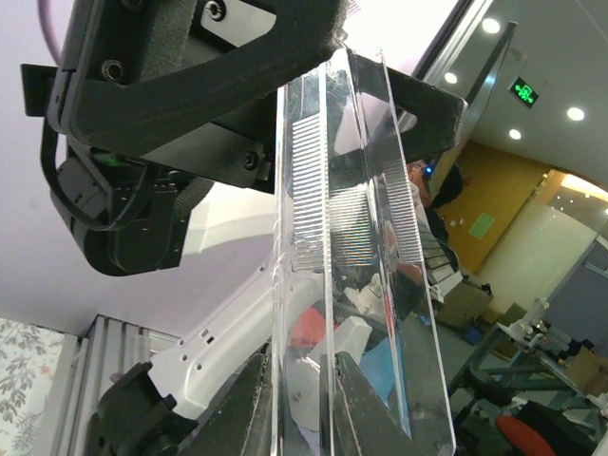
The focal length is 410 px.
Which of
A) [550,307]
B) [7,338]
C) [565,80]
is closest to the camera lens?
[7,338]

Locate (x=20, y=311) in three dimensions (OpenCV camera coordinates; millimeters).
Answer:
(-442, 129, 623)

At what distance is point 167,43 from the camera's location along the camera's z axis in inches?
4.69

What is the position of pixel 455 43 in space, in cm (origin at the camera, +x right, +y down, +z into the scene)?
(25.0, -30.6, 68.2)

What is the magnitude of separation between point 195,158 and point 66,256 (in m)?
0.586

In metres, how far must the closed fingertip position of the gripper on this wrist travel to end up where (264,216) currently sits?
0.236

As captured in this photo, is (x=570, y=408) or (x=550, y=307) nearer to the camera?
(x=570, y=408)

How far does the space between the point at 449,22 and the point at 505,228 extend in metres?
3.941

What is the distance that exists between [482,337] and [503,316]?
0.303m

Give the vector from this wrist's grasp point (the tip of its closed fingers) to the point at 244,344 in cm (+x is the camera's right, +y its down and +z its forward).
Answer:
(-5.7, 7.8, 30.1)

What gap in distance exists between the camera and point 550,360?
3473 mm

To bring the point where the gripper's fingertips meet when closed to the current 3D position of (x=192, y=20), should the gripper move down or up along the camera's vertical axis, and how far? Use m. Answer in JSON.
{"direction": "up", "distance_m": 0.099}

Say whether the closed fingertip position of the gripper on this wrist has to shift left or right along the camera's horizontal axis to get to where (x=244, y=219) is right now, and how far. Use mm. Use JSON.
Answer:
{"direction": "left", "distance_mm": 44}

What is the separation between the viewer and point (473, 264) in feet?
13.954

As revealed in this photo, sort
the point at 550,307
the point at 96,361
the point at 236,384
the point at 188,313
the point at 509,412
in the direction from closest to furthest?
the point at 236,384 < the point at 96,361 < the point at 188,313 < the point at 509,412 < the point at 550,307

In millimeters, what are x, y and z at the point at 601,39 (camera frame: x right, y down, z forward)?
(2061, -1307, 2871)

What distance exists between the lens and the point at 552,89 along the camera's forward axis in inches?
136.63

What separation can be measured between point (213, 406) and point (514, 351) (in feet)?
12.708

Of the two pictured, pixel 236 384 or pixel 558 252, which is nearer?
pixel 236 384

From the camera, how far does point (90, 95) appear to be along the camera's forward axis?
0.114 meters

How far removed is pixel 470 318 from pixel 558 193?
4.885ft

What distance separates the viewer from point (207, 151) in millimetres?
146

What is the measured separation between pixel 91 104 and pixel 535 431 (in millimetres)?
3271

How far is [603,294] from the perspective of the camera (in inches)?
148.94

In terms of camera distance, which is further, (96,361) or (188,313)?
(188,313)

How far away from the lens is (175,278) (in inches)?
27.79

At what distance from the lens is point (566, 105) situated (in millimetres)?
3522
